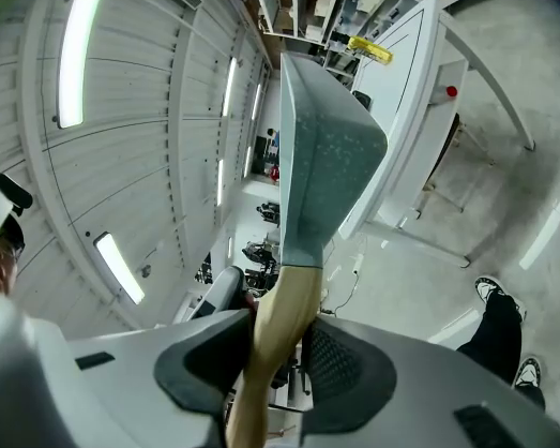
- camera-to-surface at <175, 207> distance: 2.83 m
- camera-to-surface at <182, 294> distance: 3.31 m
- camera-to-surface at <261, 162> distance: 6.01 m
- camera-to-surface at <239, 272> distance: 0.22 m
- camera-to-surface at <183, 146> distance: 2.65 m
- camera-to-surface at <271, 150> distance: 5.77 m
